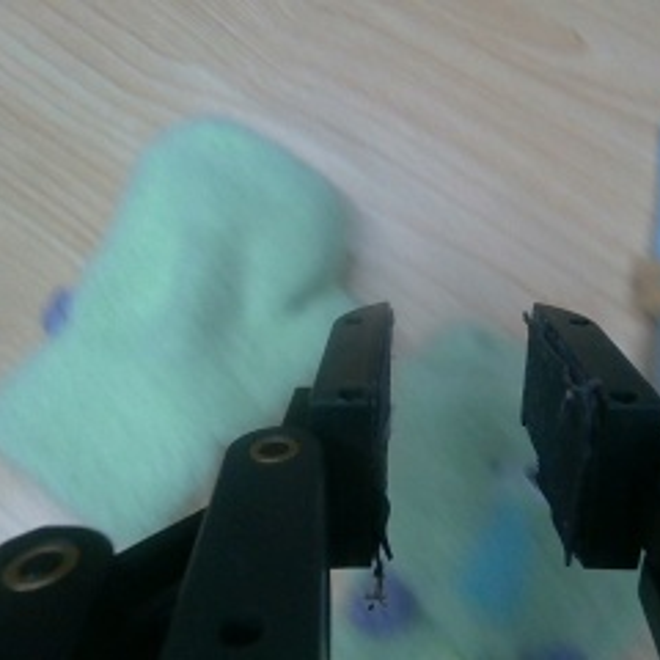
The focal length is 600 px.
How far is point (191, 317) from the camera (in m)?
0.16
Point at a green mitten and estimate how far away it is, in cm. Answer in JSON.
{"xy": [171, 364], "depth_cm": 15.5}
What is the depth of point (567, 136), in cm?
20.6
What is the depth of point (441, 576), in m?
0.15
